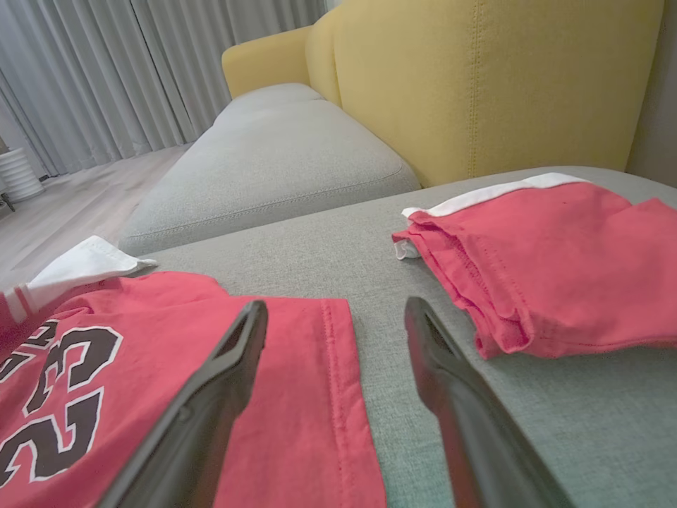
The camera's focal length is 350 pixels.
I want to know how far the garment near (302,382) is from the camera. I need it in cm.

17.0

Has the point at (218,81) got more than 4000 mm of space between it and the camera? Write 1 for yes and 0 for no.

0

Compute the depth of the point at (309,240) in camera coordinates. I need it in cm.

33.4

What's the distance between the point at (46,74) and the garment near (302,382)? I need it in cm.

407.4

